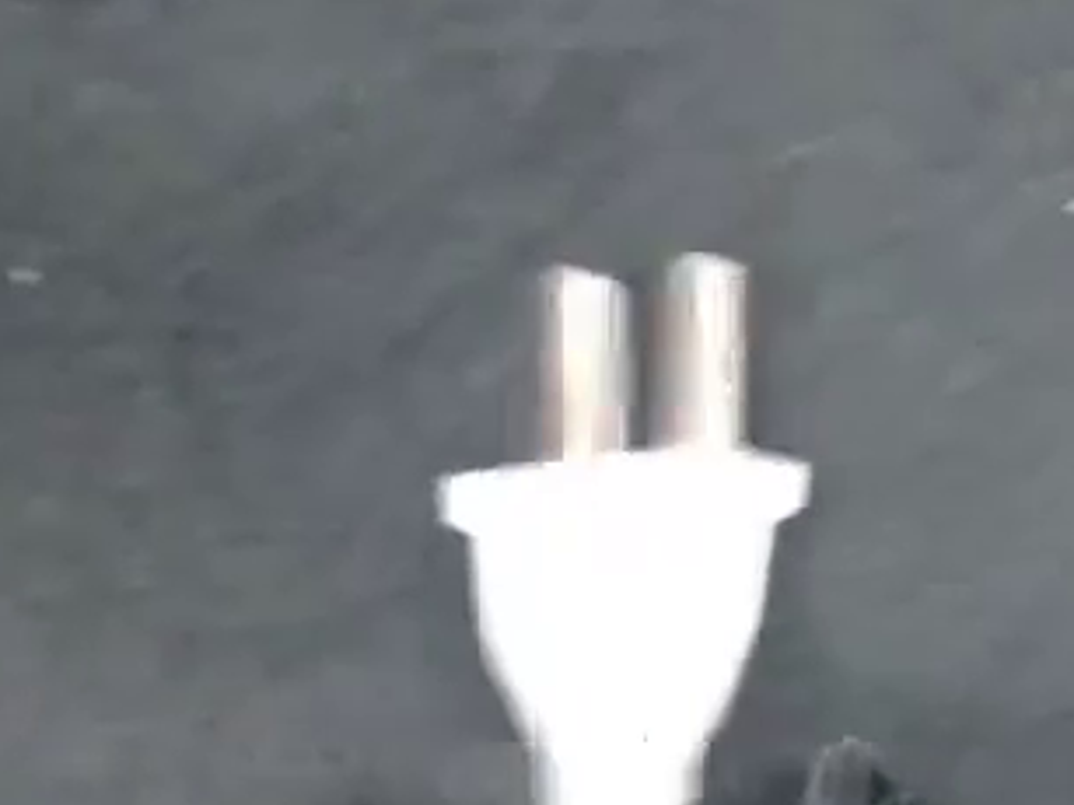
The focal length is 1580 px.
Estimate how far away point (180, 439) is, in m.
0.125
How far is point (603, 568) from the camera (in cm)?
11.6
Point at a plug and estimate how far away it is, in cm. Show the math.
Pixel: (617, 558)
Edge pixels: (479, 635), (768, 564)
Apparent size = √((768 − 479)² + (635 − 564)²) = 298 px
True size ≈ 2.3 cm
Distance = focal length × true size ÷ apparent size = 1580 × 2.3 ÷ 298 = 12.2 cm
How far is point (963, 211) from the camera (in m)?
0.116
